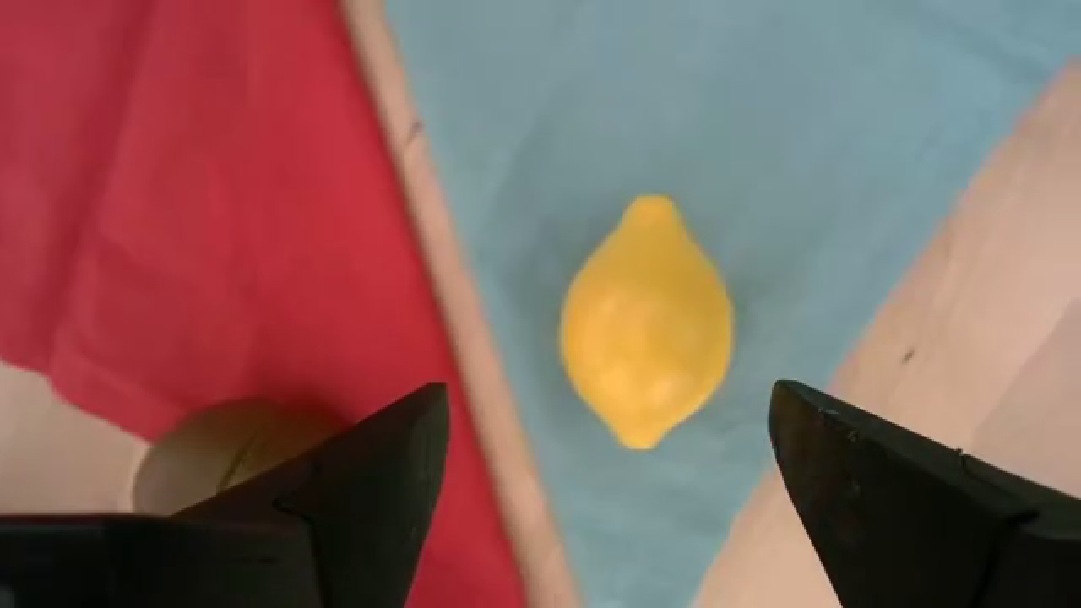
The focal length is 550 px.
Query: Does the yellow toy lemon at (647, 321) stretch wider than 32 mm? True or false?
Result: true
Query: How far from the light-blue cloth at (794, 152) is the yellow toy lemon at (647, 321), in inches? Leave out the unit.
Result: 2.6
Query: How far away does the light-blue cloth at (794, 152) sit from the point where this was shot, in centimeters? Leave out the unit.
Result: 14.6
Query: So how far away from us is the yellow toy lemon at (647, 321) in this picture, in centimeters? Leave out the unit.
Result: 12.8
